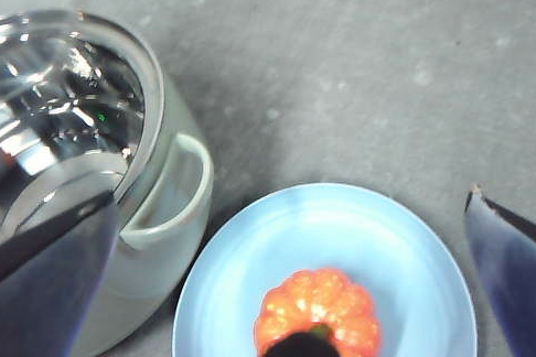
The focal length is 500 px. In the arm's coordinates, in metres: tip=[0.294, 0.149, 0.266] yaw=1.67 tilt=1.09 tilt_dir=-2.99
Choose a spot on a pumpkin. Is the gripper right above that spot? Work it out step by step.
Pumpkin: pixel (318, 320)
Going straight down, the gripper lands: below the image
Offset right in the image: about -0.003 m
Offset up in the image: about 0.032 m
Image right, in the arm's axes = (cos(yaw), sin(yaw)) = (cos(1.67), sin(1.67)) = (-0.099, 0.995)
Image up, in the arm's axes = (-sin(yaw), cos(yaw)) = (-0.995, -0.099)
Move = offset right * image right + offset up * image up = -0.003 * (-0.099, 0.995) + 0.032 * (-0.995, -0.099) = (-0.032, -0.006) m
Goal = tip + move = (0.294, 0.149) + (-0.032, -0.006) = (0.262, 0.143) m
Length of the move = sqrt((-0.032)^2 + (-0.006)^2) = 0.033 m
Lined up (within 0.02 m)? 0.033 >= 0.02, so no
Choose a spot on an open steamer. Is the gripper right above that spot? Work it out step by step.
Open steamer: pixel (31, 121)
Going straight down, the gripper lands: below the image
Offset right in the image: about -0.243 m
Offset up in the image: about 0.204 m
Image right, in the arm's axes = (cos(yaw), sin(yaw)) = (cos(1.67), sin(1.67)) = (-0.099, 0.995)
Image up, in the arm's axes = (-sin(yaw), cos(yaw)) = (-0.995, -0.099)
Move = offset right * image right + offset up * image up = -0.243 * (-0.099, 0.995) + 0.204 * (-0.995, -0.099) = (-0.179, -0.262) m
Goal = tip + move = (0.294, 0.149) + (-0.179, -0.262) = (0.115, -0.113) m
Length of the move = sqrt((-0.179)^2 + (-0.262)^2) = 0.317 m
Lined up (within 0.02 m)? 0.317 >= 0.02, so no
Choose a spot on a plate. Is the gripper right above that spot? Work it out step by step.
Plate: pixel (418, 263)
Going straight down, the gripper lands: below the image
Offset right in the image: about 0.069 m
Offset up in the image: about 0.084 m
Image right, in the arm's axes = (cos(yaw), sin(yaw)) = (cos(1.67), sin(1.67)) = (-0.099, 0.995)
Image up, in the arm's axes = (-sin(yaw), cos(yaw)) = (-0.995, -0.099)
Move = offset right * image right + offset up * image up = 0.069 * (-0.099, 0.995) + 0.084 * (-0.995, -0.099) = (-0.090, 0.060) m
Goal = tip + move = (0.294, 0.149) + (-0.090, 0.060) = (0.204, 0.209) m
Length of the move = sqrt((-0.090)^2 + 0.060^2) = 0.108 m
Lined up (within 0.02 m)? 0.108 >= 0.02, so no
